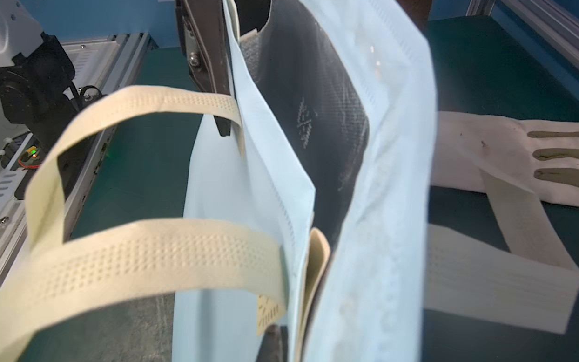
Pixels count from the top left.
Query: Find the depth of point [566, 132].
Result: 44.3 centimeters.
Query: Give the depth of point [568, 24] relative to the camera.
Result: 47.9 centimeters.
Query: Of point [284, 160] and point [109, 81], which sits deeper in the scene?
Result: Point [109, 81].
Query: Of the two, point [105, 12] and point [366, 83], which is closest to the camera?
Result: Point [366, 83].
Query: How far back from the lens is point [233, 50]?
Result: 13.4 centimeters.
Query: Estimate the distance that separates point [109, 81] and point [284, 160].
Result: 61.2 centimeters.
